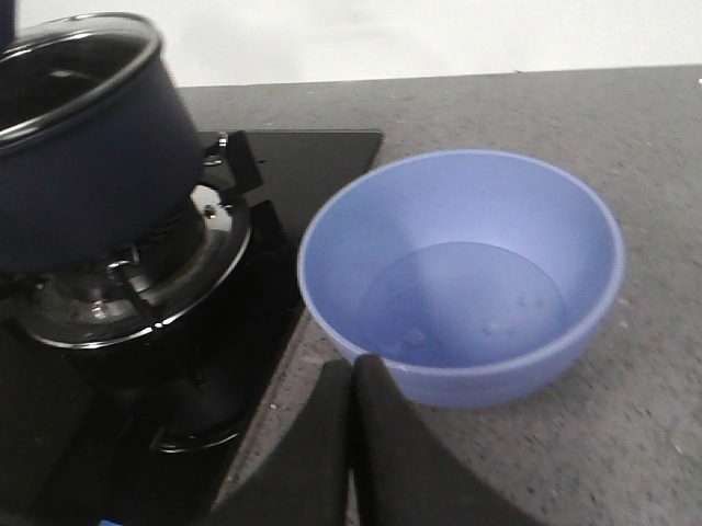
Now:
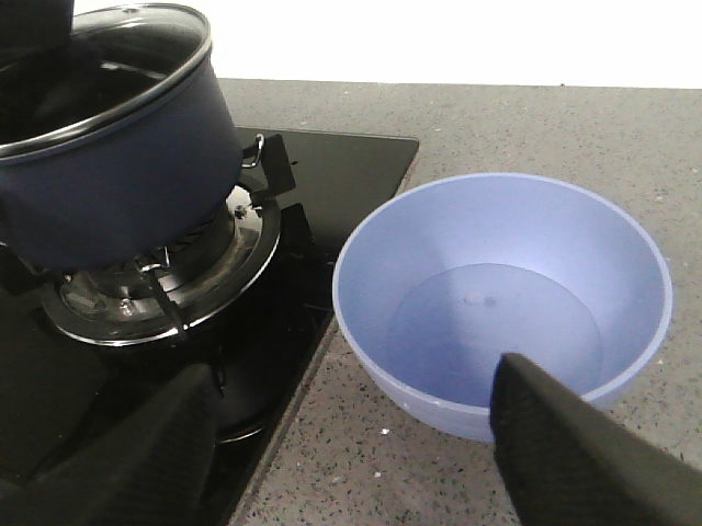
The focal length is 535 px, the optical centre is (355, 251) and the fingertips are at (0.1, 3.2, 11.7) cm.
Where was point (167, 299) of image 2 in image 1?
[139, 298]
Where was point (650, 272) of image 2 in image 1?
[601, 232]
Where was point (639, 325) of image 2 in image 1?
[594, 284]
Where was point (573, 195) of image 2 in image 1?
[527, 167]
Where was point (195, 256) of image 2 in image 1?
[165, 256]
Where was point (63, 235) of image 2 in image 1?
[26, 236]
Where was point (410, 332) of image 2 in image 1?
[381, 312]
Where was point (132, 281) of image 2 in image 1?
[103, 282]
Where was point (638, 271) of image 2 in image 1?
[594, 236]
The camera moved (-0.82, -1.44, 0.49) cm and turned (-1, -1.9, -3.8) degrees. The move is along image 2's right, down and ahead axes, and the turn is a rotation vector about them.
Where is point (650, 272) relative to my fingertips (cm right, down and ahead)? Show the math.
Match in image 1: (601, 232)
Lens distortion: small
With the camera's turn undone = (601, 232) rotated by (1, 1.9, 3.8) degrees = (624, 239)
Disparity in y = 239 - 272 = -33 px
Pixels from centre = 239 - 251 = -12 px
Depth = (focal length × move down - pixels from centre × move ahead) / disparity = (535 × (-1.44) - (-12) × 0.49) / (-33) = (-770.4 - (-5.88)) / (-33) = -764.52 / (-33) = 23.2 cm
Right of the camera = (x - centre x) × depth / focal length = (650 - 355) × 23.2 / 535 = 12.8 cm
Down from the camera = (y - centre y) × depth / focal length = (272 - 251) × 23.2 / 535 = 0.9 cm
From the fingertips = (right, down, depth) - fingertips = (12.8, 0.9, 23.2) - (0.1, 3.2, 11.7) = (12.7, -2.3, 11.5) cm
Between the fingers? no
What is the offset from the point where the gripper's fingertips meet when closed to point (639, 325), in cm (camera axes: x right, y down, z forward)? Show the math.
Match in image 1: (594, 284)
Lens distortion: small
With the camera's turn undone = (594, 284) rotated by (1, 1.9, 3.8) degrees = (613, 292)
Disparity in y = 292 - 325 = -33 px
Pixels from centre = 292 - 251 = 41 px
Depth = (focal length × move down - pixels from centre × move ahead) / disparity = (535 × (-1.44) - 41 × 0.49) / (-33) = (-770.4 - 20.09) / (-33) = -790.49 / (-33) = 24.0 cm
Right of the camera ≈ 12.6 cm
Down from the camera ≈ 3.3 cm
From the fingertips = (right, down, depth) - fingertips = (12.6, 3.3, 24.0) - (0.1, 3.2, 11.7) = (12.5, 0.1, 12.3) cm
Between the fingers? no
